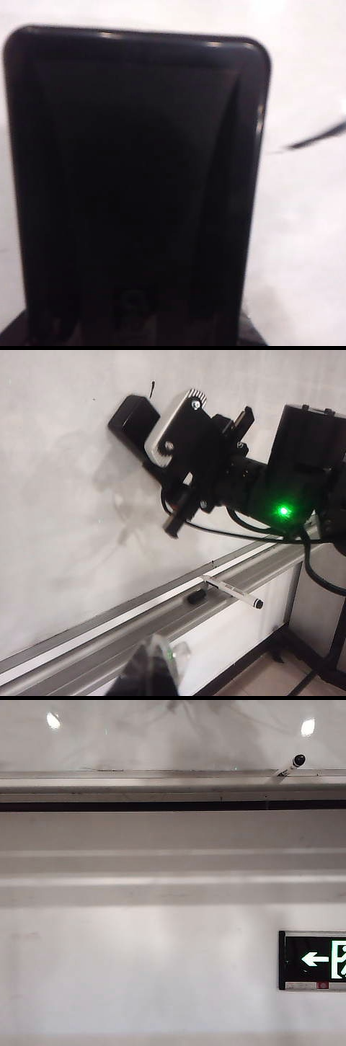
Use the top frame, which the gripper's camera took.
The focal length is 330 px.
- If I'm looking through this camera, how far away is the spot at pixel (104, 251), in inches? Use a full sentence.
- As far as I can tell, the spot at pixel (104, 251) is 2.7 inches from the camera.
- What's the z-distance of the spot at pixel (225, 202) from the camera, in inches? Tell me briefly.
- The spot at pixel (225, 202) sits 2.7 inches from the camera.
- What depth would a depth sensor at the camera report for the eraser at (137, 180), in inches? Use a full sentence.
- Relative to the camera, the eraser at (137, 180) sits at a depth of 2.6 inches.
- So how far away from us is the spot at pixel (236, 52) in this picture, in inches? Tell me briefly.
- The depth of the spot at pixel (236, 52) is 2.4 inches.
- I'd like the distance from the camera to the spot at pixel (202, 256). (in inches) Use a full sentence.
- From the viewpoint of this photo, the spot at pixel (202, 256) is 2.8 inches away.
- How far from the camera would you say the spot at pixel (205, 162) is, in inches? Tell me briefly.
- The depth at the spot at pixel (205, 162) is 2.6 inches.
- The spot at pixel (230, 224) — depth, in inches? Use a full sentence.
- Seen from the camera, the spot at pixel (230, 224) lies at a depth of 2.7 inches.
